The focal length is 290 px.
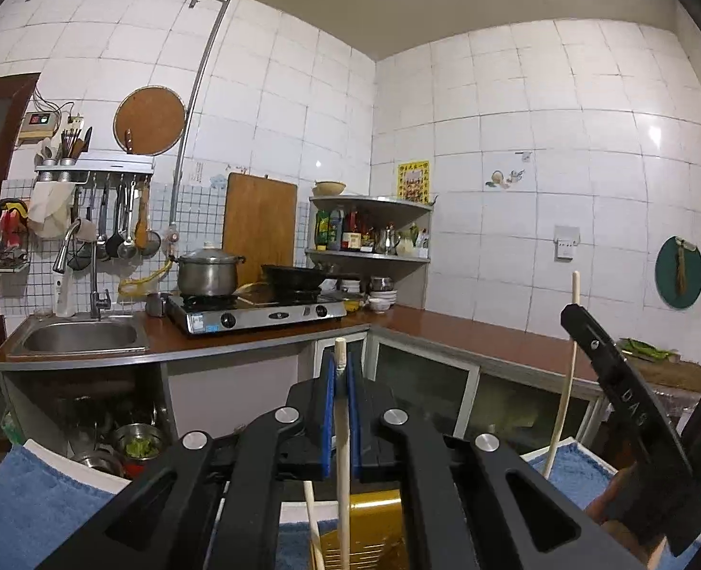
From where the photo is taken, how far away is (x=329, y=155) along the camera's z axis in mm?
1747

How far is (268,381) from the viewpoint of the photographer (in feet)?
3.456

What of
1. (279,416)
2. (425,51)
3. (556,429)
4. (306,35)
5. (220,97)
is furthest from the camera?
(425,51)

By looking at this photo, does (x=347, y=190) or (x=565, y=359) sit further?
(x=347, y=190)

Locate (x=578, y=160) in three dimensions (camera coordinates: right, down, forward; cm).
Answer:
(115.1, -62.3, 105.3)

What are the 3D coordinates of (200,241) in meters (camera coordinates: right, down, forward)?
(-0.709, -0.206, 1.258)

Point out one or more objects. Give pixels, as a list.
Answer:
- chopstick [341,465]
- yellow basket [379,555]

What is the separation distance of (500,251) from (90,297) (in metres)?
1.923

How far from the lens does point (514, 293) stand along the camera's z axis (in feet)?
4.466

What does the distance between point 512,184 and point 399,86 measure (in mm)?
1149

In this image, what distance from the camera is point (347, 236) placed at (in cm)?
163.4

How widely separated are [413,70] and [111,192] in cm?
203.8

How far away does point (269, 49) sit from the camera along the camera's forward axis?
129.9cm

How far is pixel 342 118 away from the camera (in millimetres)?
1783

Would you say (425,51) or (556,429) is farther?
(425,51)

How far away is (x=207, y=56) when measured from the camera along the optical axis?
104.2 cm

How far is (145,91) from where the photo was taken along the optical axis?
0.883 m

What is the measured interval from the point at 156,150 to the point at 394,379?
1.491m
